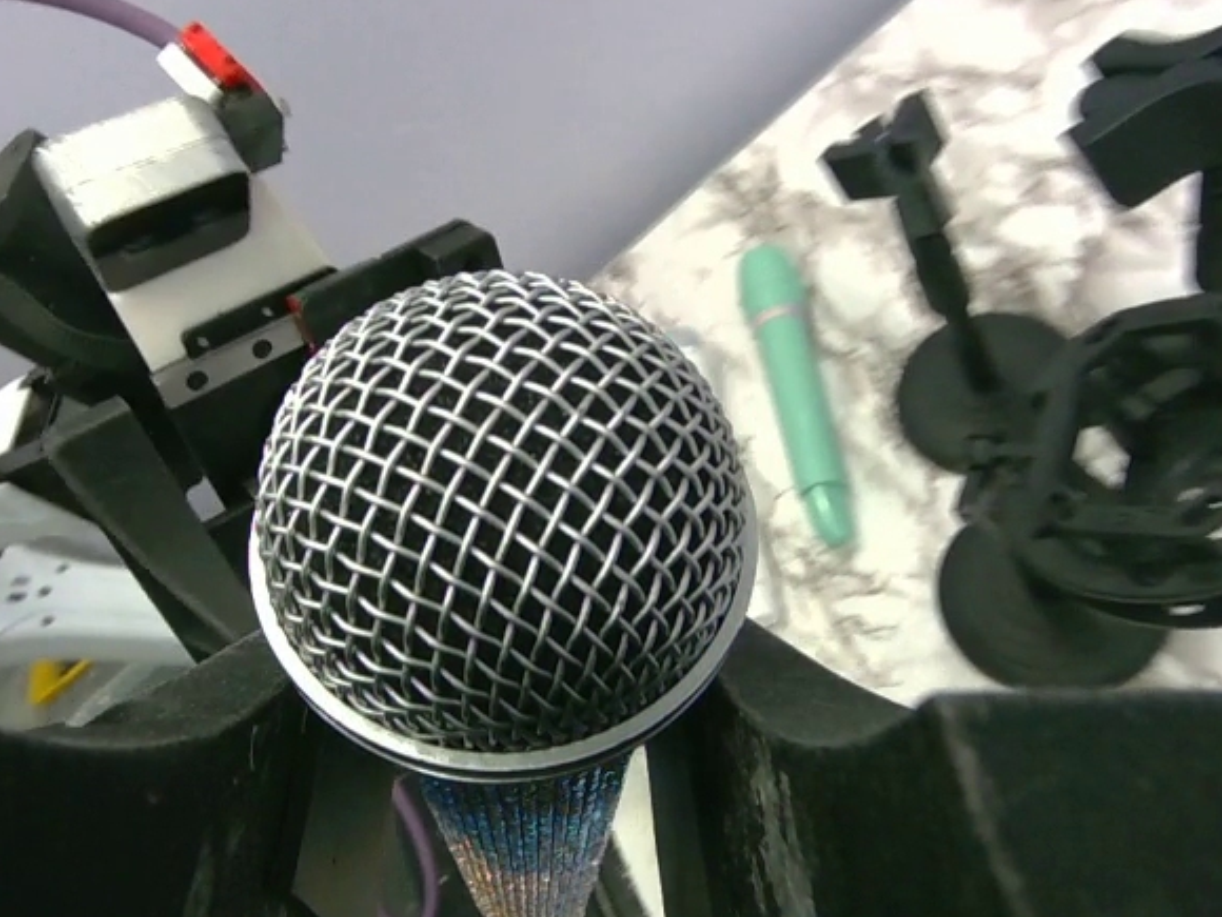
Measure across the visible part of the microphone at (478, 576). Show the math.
Actual size: about 4.9 cm
Edge pixels: (382, 753), (625, 307)
Size in the image = sqrt((625 - 382)^2 + (753 - 307)^2) = 508 px
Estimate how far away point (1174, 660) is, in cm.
39.8
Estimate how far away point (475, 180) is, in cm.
70.5
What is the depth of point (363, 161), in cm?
65.9
